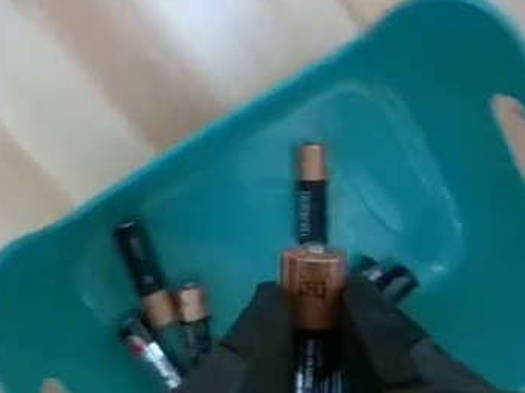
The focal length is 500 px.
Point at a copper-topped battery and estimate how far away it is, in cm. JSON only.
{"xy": [316, 263], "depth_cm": 9.4}
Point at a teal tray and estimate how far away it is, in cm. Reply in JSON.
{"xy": [508, 254], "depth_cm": 21.8}
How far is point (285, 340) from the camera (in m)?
0.078
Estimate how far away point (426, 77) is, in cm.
20.4
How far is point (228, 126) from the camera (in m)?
0.199
